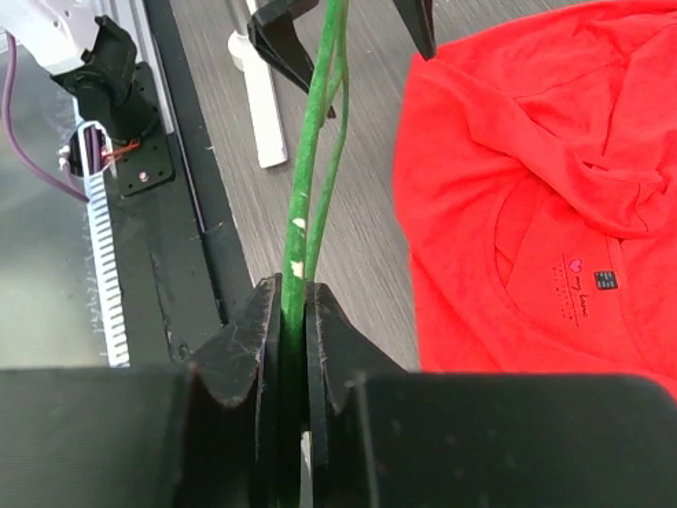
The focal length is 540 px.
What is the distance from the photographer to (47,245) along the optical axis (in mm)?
622

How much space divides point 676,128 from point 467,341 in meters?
0.284

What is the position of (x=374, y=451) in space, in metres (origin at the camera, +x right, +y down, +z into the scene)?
(0.002, 0.014, 0.039)

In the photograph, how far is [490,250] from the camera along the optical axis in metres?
0.515

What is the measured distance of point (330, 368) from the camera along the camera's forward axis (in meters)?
0.086

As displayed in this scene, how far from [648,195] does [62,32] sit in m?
0.549

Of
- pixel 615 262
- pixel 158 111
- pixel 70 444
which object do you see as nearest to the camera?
pixel 70 444

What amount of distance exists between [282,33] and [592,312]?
338 mm

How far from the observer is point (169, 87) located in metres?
0.689

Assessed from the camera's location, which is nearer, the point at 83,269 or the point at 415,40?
the point at 415,40

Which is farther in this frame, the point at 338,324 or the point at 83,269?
the point at 83,269

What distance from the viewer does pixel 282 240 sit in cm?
56.8

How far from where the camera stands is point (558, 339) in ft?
1.528

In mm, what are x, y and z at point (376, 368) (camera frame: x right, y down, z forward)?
(6, 18, 87)

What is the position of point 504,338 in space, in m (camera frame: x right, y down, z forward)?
(0.141, 0.072, 0.470)

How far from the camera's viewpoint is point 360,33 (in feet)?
2.148

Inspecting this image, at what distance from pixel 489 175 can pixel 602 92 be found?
151 mm

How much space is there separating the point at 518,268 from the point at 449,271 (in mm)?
61

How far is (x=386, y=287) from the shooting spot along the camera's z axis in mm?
527

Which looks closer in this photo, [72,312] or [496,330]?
[496,330]

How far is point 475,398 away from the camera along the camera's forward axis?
35 millimetres

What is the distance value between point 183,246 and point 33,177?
0.830 ft

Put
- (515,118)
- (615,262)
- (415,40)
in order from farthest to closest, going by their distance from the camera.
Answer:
1. (515,118)
2. (615,262)
3. (415,40)
